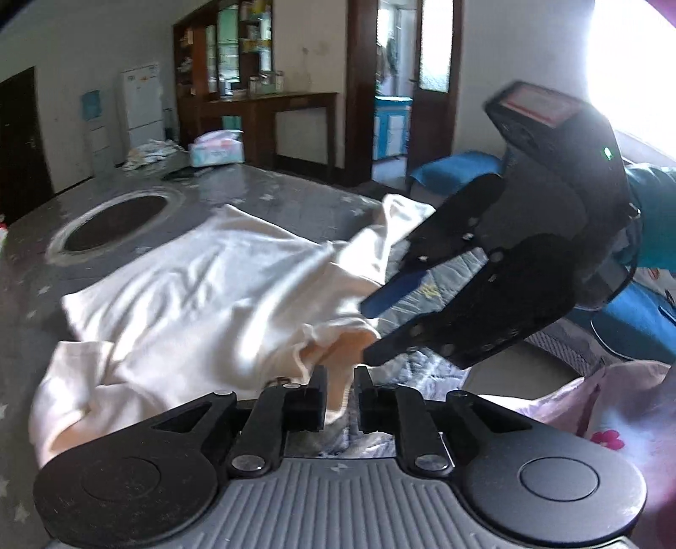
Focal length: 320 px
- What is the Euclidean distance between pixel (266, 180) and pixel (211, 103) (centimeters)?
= 178.9
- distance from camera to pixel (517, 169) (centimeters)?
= 15.2
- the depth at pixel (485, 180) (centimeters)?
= 18.9
